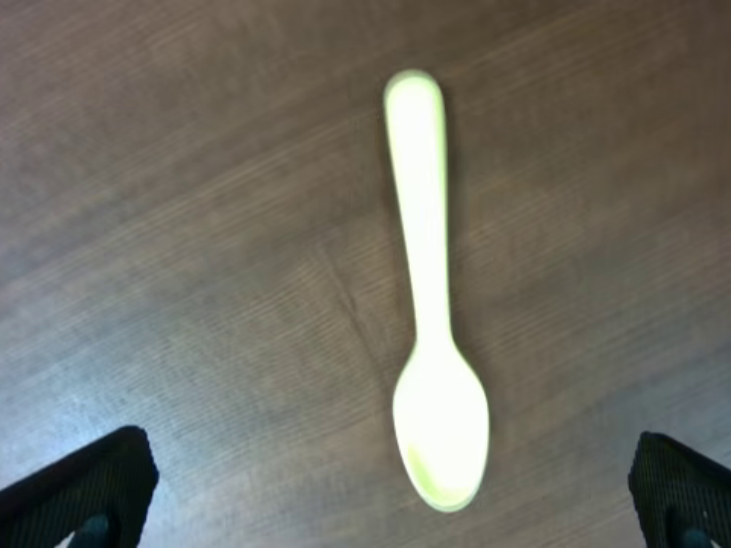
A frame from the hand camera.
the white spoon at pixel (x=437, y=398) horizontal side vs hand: right
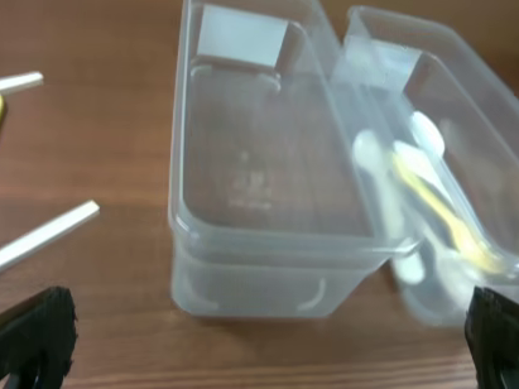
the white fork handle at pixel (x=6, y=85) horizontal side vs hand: left
